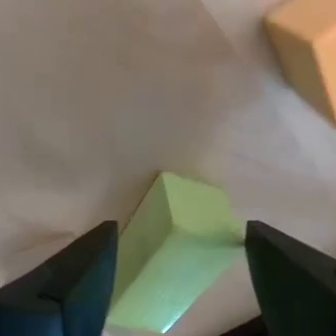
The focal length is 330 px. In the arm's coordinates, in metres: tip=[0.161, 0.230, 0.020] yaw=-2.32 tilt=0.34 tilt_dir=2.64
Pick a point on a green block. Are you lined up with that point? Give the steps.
Green block: pixel (173, 257)
Where the gripper would land: (182, 231)
Offset right in the picture ≈ -0.004 m
Offset up in the picture ≈ -0.006 m
Picture right, in the arm's axes = (cos(yaw), sin(yaw)) = (cos(-2.32), sin(-2.32)) = (-0.681, -0.732)
Picture up, in the arm's axes = (-sin(yaw), cos(yaw)) = (0.732, -0.681)
Move = offset right × picture right + offset up × picture up = -0.004 × (-0.681, -0.732) + (-0.006) × (0.732, -0.681) = (-0.002, 0.007) m
Target = tip + move = (0.161, 0.230) + (-0.002, 0.007) = (0.159, 0.237) m
Length of the move = √((-0.002)² + 0.007²) = 0.007 m
Lined up (within 0.02 m)? 0.007 < 0.02, so yes
